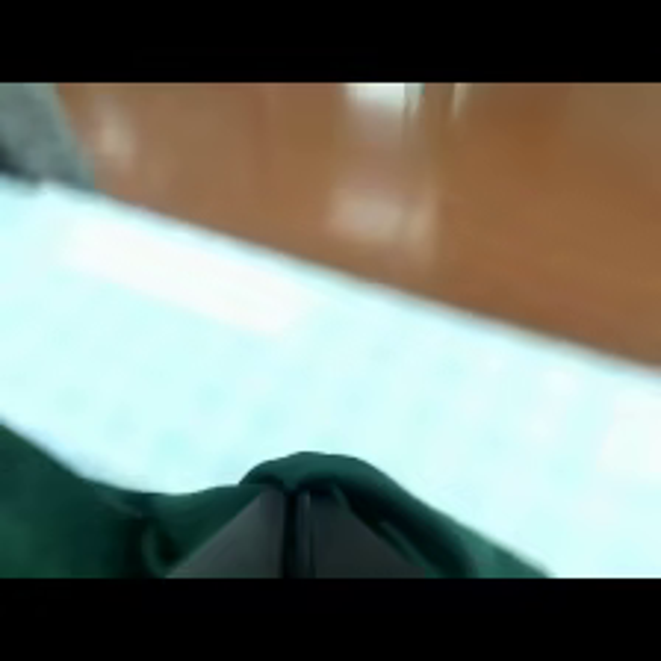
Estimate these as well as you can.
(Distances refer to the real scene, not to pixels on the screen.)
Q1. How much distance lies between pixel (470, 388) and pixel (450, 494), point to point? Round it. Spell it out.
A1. Five inches.

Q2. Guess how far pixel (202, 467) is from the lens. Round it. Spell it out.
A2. Twenty-eight inches.

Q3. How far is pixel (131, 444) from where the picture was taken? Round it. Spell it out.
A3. Twenty-nine inches.

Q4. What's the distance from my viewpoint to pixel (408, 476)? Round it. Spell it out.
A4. Twenty-seven inches.

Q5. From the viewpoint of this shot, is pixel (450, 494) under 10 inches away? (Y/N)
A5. N.

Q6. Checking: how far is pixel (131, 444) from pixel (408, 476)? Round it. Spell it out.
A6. Twelve inches.

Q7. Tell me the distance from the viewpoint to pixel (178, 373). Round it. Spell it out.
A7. Thirty inches.

